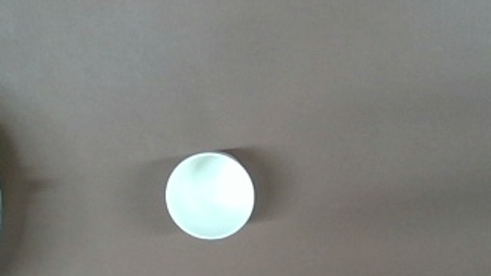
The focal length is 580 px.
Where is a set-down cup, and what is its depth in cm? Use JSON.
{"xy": [209, 196], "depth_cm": 50.7}
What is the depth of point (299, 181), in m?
0.58
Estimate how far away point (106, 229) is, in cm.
59.9
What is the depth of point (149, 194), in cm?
58.9
